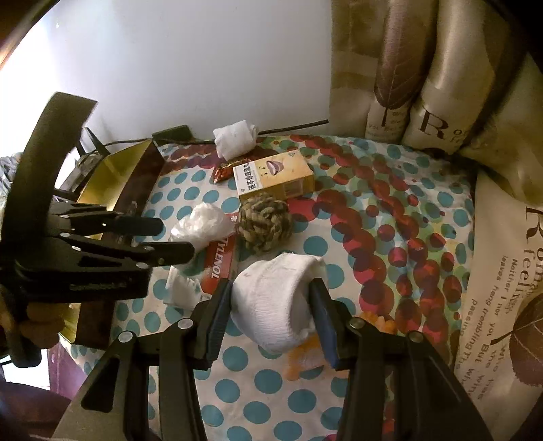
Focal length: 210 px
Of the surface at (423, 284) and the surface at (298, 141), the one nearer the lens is the surface at (423, 284).
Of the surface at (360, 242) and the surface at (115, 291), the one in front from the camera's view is the surface at (115, 291).
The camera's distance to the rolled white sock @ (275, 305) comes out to nine centimetres.
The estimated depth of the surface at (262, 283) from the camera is ten centimetres.
